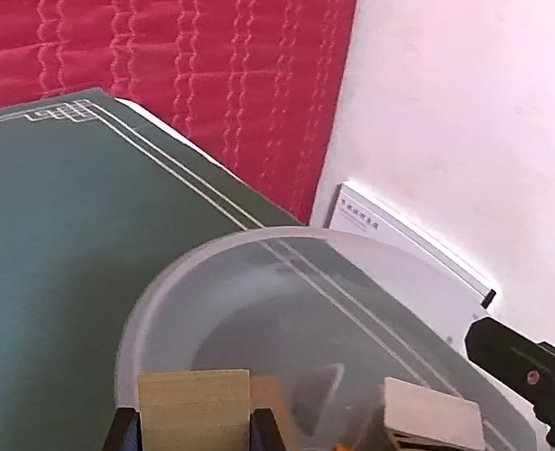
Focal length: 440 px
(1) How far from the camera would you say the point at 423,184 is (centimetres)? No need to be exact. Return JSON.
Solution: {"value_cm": 83}
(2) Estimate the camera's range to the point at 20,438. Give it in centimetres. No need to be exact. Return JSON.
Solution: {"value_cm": 15}
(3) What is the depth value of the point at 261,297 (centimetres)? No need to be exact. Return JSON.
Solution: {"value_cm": 26}
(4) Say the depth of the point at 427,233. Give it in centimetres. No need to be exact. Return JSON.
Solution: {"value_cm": 85}
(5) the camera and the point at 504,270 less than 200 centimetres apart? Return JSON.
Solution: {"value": true}
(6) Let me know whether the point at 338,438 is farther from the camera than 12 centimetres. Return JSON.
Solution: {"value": true}
